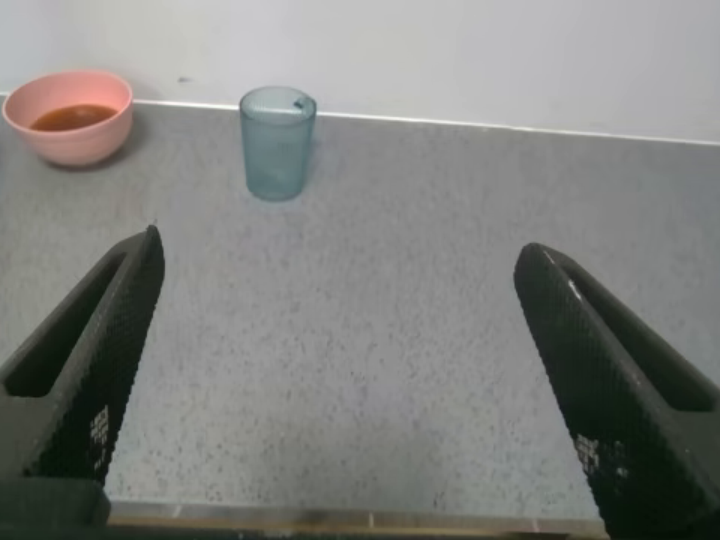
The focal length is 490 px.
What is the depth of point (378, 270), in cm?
52.2
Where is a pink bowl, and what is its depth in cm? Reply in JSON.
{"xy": [77, 147], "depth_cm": 55.3}
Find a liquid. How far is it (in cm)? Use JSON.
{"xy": [72, 117], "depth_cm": 62.5}
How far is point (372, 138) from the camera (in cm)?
69.5
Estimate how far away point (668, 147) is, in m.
0.727
